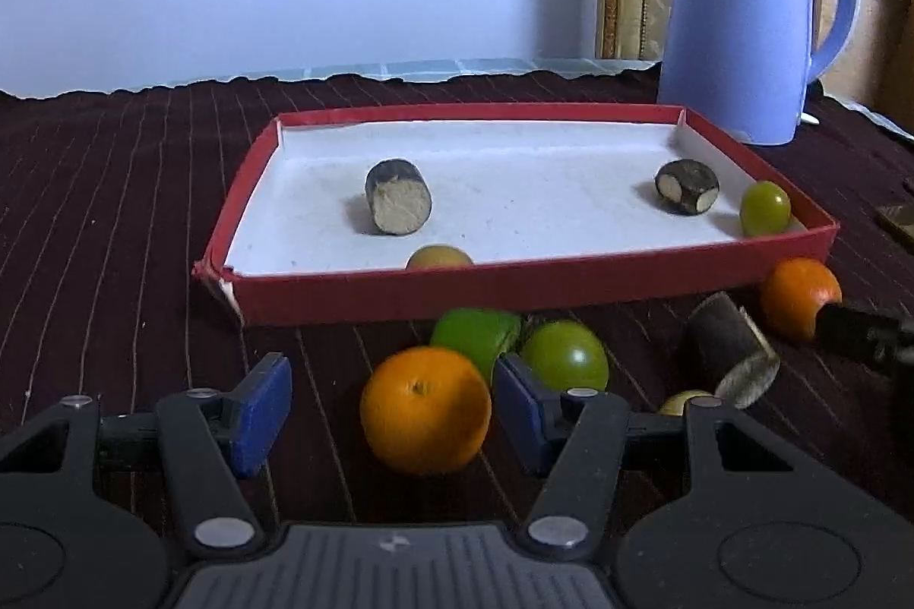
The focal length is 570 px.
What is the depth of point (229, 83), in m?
0.60
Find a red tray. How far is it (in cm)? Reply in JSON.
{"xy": [520, 291], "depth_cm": 23.7}
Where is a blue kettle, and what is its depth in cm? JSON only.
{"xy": [744, 14], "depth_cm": 40.0}
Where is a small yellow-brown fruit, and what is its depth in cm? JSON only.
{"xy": [438, 258], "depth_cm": 24.4}
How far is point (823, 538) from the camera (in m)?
0.05
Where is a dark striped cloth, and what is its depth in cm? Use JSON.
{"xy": [55, 219], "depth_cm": 34.1}
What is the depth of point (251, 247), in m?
0.28
